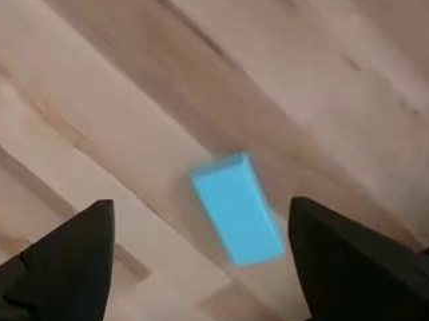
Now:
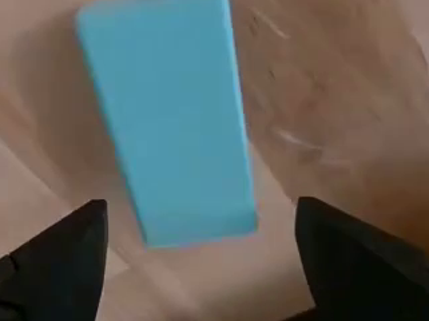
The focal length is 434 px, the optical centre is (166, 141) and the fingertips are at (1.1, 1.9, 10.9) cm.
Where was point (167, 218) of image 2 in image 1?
[240, 250]
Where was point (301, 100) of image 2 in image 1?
[294, 190]
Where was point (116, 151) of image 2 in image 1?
[213, 222]
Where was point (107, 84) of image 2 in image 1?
[206, 198]
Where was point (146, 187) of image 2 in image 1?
[228, 236]
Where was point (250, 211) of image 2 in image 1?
[278, 248]
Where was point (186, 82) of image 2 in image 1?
[237, 193]
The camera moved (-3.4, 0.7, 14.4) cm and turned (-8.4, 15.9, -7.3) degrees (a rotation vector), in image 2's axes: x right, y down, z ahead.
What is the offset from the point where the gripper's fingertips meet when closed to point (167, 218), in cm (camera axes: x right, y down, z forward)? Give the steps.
In image 1: (240, 250)
Lens distortion: small
Corrected for the turn = (240, 250) rotated by (8.4, -15.9, 7.3) degrees = (108, 184)
Shift in x = 108 - 167 = -59 px
Pixels from centre = 108 - 166 = -58 px
Depth = (focal length · move right - pixels from centre · move ahead) / shift = (434 · (-3.4) - (-58) · 14.4) / (-59) = (-1475.6 - (-835.2)) / (-59) = -640.4 / (-59) = 10.9 cm
Right of the camera = (x - centre x) · depth / focal length = (167 - 166) · 10.9 / 434 = 0.0 cm
Down from the camera = (y - centre y) · depth / focal length = (218 - 141) · 10.9 / 434 = 1.9 cm
Offset = (right, down, depth) - fingertips = (0.0, 1.9, 10.9) - (1.1, 1.9, 10.9) = (-1.1, 0.0, 0.0) cm
Between the fingers? yes
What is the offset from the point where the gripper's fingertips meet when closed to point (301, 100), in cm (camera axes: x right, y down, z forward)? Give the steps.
In image 1: (294, 190)
Lens distortion: small
Corrected for the turn = (294, 190) rotated by (8.4, -15.9, 7.3) degrees = (167, 133)
Shift in x = 167 - 301 = -134 px
Pixels from centre = 167 - 166 = 1 px
Depth = (focal length · move right - pixels from centre · move ahead) / shift = (434 · (-3.4) - 1 · 14.4) / (-134) = (-1475.6 - 14.4) / (-134) = -1490 / (-134) = 11.1 cm
Right of the camera = (x - centre x) · depth / focal length = (301 - 166) · 11.1 / 434 = 3.5 cm
Down from the camera = (y - centre y) · depth / focal length = (100 - 141) · 11.1 / 434 = -1.0 cm
Offset = (right, down, depth) - fingertips = (3.5, -1.0, 11.1) - (1.1, 1.9, 10.9) = (2.4, -2.9, 0.2) cm
Between the fingers? no
